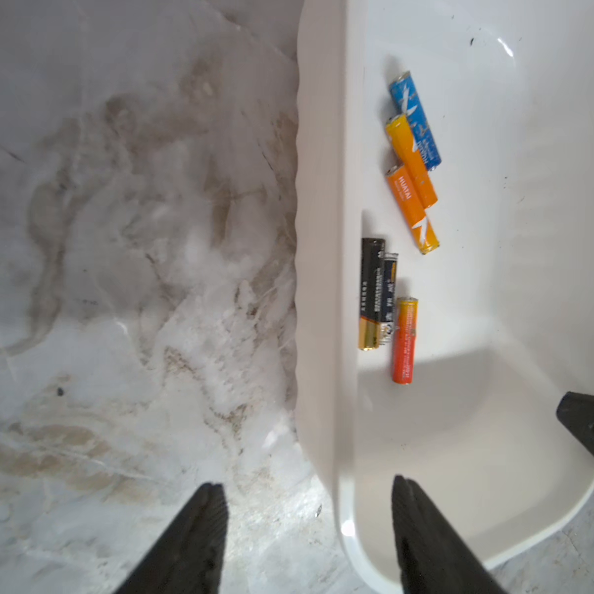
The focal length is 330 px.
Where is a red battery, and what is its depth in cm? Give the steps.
Location: (403, 366)
Edges: (401, 383), (407, 297)
Size in pixels = √((407 - 401)² + (383 - 297)²) = 86 px
Actual size ≈ 4.5 cm
Depth = focal length · actual size / size in pixels = 330 · 4.5 / 86 = 17.3 cm
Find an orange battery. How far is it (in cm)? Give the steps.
Location: (400, 182)
Edges: (394, 167), (430, 251)
Size in pixels = √((430 - 394)² + (251 - 167)²) = 91 px
Actual size ≈ 4.6 cm
Depth = focal length · actual size / size in pixels = 330 · 4.6 / 91 = 16.7 cm
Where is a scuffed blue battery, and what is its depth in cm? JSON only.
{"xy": [403, 89], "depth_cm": 16.0}
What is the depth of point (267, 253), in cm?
15.7
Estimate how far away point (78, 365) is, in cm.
13.1
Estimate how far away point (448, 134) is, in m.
0.190
